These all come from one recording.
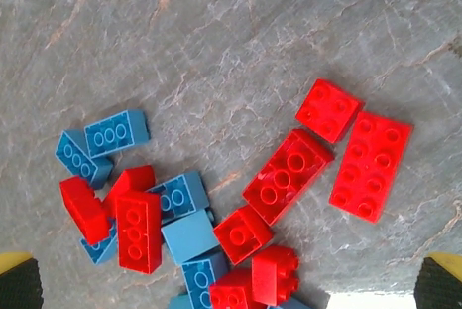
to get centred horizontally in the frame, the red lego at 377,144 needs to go left.
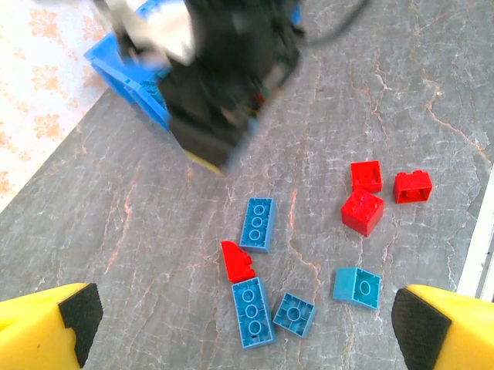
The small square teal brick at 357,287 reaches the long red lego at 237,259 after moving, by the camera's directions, 0.116 m left, 0.015 m up and 0.045 m forward.
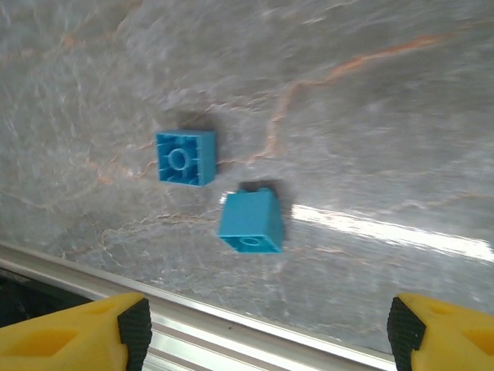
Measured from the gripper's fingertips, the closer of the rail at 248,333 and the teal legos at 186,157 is the teal legos.
